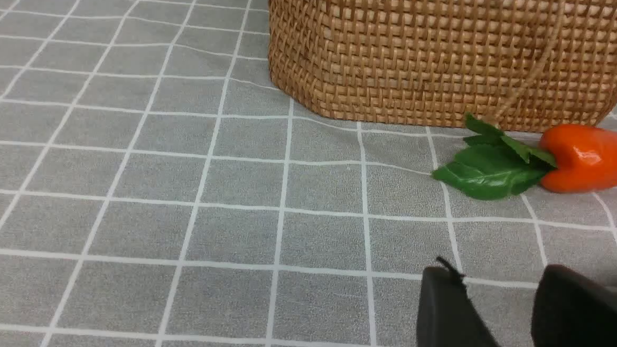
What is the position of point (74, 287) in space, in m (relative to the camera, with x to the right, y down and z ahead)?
(-0.108, 0.053, 0.222)

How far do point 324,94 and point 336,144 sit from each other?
0.112 ft

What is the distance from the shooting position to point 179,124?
309mm

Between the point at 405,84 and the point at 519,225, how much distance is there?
4.36 inches

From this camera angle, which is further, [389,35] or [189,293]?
[389,35]

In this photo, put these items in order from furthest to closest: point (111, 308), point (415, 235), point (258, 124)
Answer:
1. point (258, 124)
2. point (415, 235)
3. point (111, 308)

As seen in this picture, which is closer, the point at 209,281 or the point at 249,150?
the point at 209,281

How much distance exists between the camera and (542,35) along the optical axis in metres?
0.287

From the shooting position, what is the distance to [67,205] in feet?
0.837

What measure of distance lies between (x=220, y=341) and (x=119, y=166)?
0.126 meters

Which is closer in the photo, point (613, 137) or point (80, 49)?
point (613, 137)

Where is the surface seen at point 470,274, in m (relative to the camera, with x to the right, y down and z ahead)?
(0.084, 0.052, 0.246)

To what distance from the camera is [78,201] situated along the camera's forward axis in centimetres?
25.7

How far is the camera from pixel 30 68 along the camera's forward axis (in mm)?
335

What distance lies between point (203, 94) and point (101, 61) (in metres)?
0.083

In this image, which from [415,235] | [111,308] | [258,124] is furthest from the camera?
[258,124]

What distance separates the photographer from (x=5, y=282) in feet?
0.725

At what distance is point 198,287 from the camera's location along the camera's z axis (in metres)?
0.228

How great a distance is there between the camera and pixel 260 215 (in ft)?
0.858

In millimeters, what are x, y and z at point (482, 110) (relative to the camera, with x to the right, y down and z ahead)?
(117, -42, 322)

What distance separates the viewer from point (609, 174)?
10.81 inches

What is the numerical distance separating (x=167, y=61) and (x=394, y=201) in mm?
200

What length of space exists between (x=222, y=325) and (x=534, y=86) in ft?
0.801
